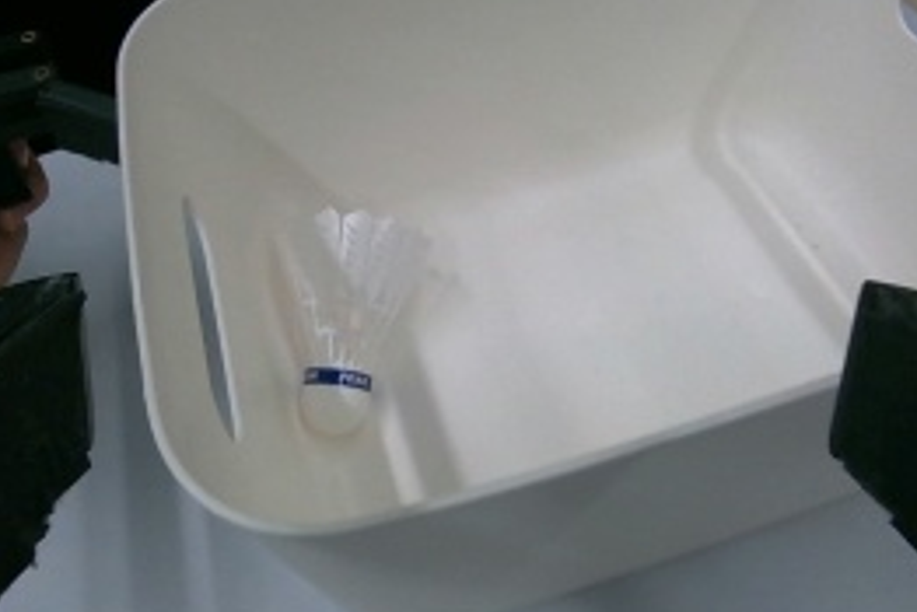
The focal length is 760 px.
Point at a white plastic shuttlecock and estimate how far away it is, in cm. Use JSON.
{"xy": [355, 260], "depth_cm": 30.9}
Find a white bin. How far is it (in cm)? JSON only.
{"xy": [593, 64], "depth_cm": 31.4}
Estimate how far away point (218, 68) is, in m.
0.256
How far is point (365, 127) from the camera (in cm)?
30.0
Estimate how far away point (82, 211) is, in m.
0.390
